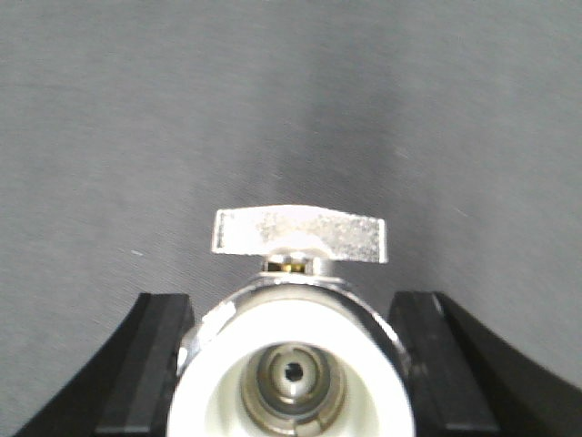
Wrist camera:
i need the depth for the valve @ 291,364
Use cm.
11.3 cm.
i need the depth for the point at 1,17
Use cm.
31.5 cm.
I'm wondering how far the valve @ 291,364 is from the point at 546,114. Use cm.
26.2 cm.
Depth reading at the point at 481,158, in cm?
28.7 cm.
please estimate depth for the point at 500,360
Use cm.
8.6 cm.
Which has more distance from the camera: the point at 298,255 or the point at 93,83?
The point at 93,83.
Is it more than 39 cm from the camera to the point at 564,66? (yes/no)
No.
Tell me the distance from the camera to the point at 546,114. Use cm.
29.2 cm.
